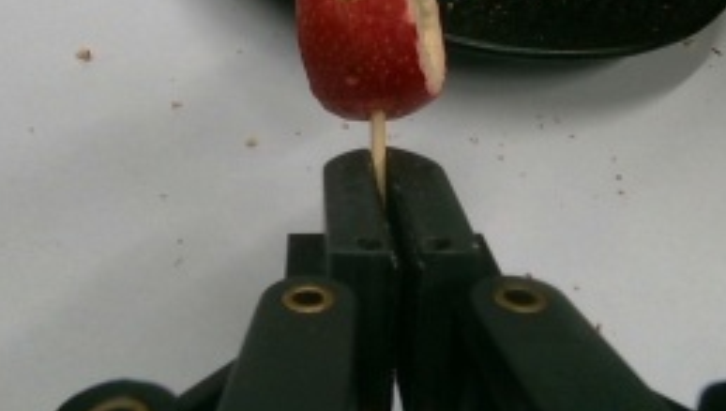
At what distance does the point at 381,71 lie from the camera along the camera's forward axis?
0.084 m

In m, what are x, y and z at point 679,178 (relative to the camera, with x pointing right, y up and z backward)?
(0.091, 0.008, -0.183)

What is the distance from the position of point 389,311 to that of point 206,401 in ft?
0.083

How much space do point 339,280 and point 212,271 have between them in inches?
2.68

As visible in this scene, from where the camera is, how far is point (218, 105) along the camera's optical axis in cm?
16.6

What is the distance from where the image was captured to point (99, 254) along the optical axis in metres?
0.135

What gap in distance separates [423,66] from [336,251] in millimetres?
29

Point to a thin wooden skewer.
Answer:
(378,130)

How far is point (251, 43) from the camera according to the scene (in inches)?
7.16

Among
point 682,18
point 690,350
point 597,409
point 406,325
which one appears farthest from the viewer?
point 682,18

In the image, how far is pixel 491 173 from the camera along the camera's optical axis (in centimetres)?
17.0

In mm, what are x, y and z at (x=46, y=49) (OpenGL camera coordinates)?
(-91, 45, -166)

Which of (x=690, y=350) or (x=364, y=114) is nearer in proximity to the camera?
(x=364, y=114)

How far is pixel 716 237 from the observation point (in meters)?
0.173

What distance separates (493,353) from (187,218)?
0.098 meters

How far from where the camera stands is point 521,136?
0.181 m

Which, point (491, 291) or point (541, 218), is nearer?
point (491, 291)

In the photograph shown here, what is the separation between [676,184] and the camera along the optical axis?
181 mm
